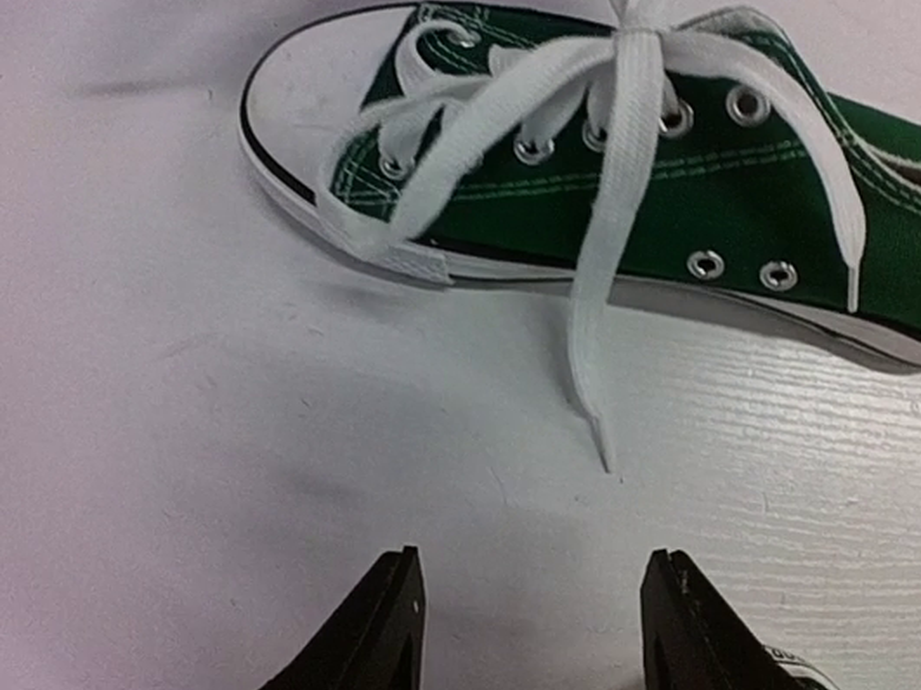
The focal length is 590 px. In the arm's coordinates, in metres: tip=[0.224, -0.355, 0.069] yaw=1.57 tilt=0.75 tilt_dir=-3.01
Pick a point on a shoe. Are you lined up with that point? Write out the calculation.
Shoe: at (548, 111)
Spot straight below the gripper: (572, 524)
Gap right in the image ≈ 0.001 m
Gap up in the image ≈ 0.097 m
Image right, in the arm's axes = (cos(yaw), sin(yaw)) = (cos(1.57), sin(1.57)) = (0.001, 1.000)
Image up, in the arm's axes = (-sin(yaw), cos(yaw)) = (-1.000, 0.001)
Move = gap right * image right + gap up * image up = 0.001 * (0.001, 1.000) + 0.097 * (-1.000, 0.001) = (-0.097, 0.001) m
Target = tip + move = (0.224, -0.355) + (-0.097, 0.001) = (0.127, -0.354) m
Length of the move = sqrt((-0.097)^2 + 0.001^2) = 0.097 m
Lined up (within 0.02 m)? 0.097 >= 0.02, so no
